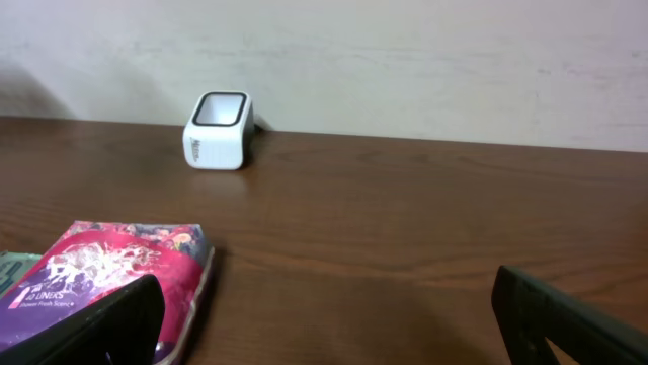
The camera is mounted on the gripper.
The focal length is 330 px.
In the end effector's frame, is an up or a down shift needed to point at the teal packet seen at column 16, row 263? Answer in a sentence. In gripper coordinates, pointing straight at the teal packet seen at column 16, row 263 requires the gripper to move down.
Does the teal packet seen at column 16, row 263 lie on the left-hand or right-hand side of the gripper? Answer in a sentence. The teal packet seen at column 16, row 263 is positioned to the gripper's left.
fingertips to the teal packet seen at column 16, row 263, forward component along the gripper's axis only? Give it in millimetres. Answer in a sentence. The fingertips would draw even with the teal packet seen at column 16, row 263 after a forward move of 152 mm.
